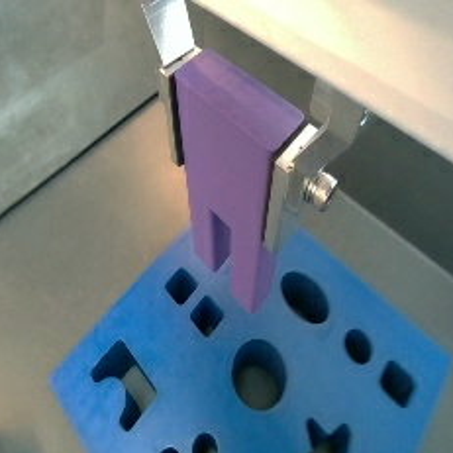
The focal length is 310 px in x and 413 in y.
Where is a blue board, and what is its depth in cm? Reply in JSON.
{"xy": [179, 393], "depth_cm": 23.6}
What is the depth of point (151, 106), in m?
0.47
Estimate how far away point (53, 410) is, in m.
0.28
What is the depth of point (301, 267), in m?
0.28
